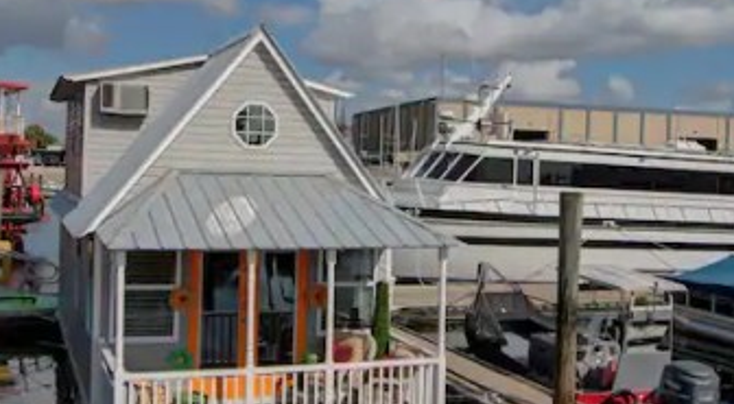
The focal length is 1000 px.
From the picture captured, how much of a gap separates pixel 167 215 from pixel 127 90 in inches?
186

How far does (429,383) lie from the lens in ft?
43.1

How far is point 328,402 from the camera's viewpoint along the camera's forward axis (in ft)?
40.3

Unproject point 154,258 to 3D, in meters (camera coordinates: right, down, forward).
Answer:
(-2.98, 0.79, 14.02)

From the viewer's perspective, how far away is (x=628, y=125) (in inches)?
1878

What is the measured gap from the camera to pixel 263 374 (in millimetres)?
12333

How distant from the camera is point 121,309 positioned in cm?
1187

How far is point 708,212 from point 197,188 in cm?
2513

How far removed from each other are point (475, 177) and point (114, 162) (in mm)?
16998

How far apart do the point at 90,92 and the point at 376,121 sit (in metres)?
38.8

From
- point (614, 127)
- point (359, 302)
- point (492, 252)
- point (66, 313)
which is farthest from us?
point (614, 127)

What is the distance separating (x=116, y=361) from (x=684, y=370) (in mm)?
8994

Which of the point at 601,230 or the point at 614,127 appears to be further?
the point at 614,127

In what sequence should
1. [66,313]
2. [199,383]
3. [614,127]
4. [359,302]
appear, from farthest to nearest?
[614,127] > [66,313] > [359,302] > [199,383]

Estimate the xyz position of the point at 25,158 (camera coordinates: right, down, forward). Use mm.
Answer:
(-13302, -1700, 38896)

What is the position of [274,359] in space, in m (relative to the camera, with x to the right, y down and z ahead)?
(-1.33, 2.24, 14.34)

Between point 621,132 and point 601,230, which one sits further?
point 621,132

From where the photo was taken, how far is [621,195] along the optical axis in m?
33.1

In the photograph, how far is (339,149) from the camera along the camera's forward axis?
14550mm

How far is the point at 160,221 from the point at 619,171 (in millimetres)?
23499

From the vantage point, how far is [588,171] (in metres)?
32.9

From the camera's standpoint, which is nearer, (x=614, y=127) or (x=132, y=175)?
(x=132, y=175)

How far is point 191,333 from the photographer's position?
14.0 metres
